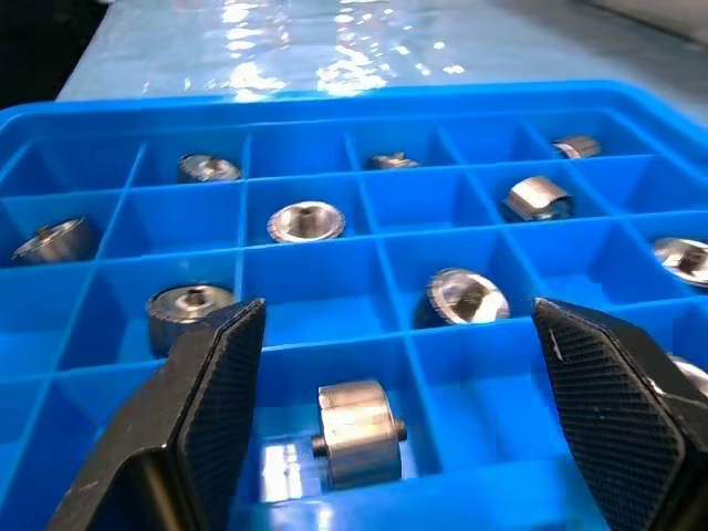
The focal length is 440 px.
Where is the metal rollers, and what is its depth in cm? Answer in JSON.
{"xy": [304, 222], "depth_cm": 19.7}
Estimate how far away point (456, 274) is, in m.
0.171
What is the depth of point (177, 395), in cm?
6.4
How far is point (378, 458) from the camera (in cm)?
11.9
